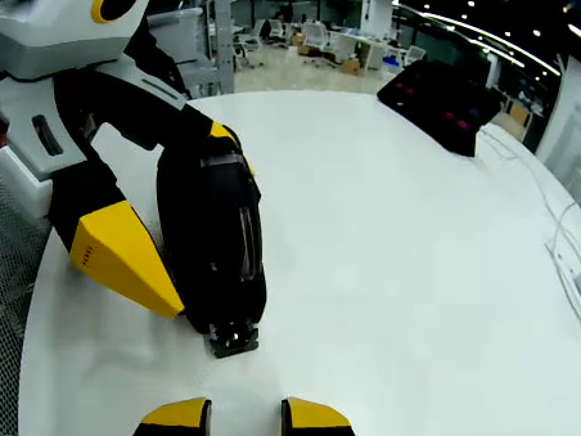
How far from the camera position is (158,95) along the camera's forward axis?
144mm

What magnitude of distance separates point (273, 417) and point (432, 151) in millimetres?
344

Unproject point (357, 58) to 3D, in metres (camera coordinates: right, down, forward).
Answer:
(1.083, -2.406, 3.506)

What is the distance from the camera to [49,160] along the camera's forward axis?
6.8 cm

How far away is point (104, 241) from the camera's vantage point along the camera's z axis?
0.243ft

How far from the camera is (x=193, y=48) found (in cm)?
119.4

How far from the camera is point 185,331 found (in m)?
0.134

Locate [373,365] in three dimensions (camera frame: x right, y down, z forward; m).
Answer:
(0.049, 0.079, 0.130)

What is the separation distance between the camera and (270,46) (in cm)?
417.0

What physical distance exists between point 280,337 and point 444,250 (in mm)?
150

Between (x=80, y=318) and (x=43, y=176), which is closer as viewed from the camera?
(x=43, y=176)

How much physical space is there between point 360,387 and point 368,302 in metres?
0.053

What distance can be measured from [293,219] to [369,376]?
0.121 metres

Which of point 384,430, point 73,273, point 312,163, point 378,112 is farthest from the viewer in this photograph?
point 378,112

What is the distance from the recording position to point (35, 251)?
0.173 m

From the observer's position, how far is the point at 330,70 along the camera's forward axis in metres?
3.358

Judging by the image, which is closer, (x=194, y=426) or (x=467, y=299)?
(x=194, y=426)

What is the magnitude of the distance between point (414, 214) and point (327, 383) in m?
0.162

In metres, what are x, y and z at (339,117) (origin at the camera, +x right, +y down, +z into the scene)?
(0.069, -0.136, 0.348)

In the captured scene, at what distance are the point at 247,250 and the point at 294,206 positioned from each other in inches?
4.10

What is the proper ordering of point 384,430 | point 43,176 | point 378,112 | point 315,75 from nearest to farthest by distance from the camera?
point 43,176 < point 384,430 < point 378,112 < point 315,75

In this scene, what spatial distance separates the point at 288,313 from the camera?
15.0 centimetres

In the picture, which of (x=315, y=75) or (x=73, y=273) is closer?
(x=73, y=273)
